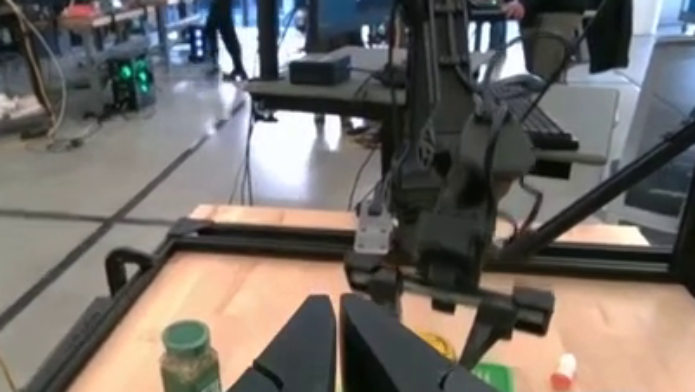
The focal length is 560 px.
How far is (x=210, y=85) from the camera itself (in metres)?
5.573

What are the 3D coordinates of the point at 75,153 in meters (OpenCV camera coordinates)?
(-2.020, -0.319, 3.959)

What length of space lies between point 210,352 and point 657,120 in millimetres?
1863

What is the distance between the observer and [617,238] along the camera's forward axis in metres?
0.907

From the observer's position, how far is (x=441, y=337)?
67.2cm

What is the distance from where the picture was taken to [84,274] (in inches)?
94.20

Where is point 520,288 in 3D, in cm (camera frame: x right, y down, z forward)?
(14.2, 7.7, 48.3)

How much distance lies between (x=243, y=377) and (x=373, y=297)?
17.67 inches

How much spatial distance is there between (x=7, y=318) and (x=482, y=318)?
7.212ft

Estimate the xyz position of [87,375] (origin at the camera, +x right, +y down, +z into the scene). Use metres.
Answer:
(-0.292, 0.201, 0.591)

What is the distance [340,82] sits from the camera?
4.351 ft

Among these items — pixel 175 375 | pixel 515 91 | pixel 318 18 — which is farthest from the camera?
pixel 515 91

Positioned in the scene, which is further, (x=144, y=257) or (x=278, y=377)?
(x=144, y=257)

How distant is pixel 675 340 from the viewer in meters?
0.684

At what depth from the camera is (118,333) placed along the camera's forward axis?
0.665 m

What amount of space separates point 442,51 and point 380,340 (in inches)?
22.31

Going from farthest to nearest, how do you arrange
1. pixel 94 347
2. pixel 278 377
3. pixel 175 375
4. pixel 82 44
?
pixel 82 44, pixel 94 347, pixel 175 375, pixel 278 377

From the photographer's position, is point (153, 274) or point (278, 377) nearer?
point (278, 377)

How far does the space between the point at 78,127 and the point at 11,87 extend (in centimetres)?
88.7

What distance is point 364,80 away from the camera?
1346 millimetres

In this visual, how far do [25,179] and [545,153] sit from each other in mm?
3440

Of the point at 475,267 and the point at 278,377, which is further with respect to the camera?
the point at 475,267

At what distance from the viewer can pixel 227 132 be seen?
4.381 metres
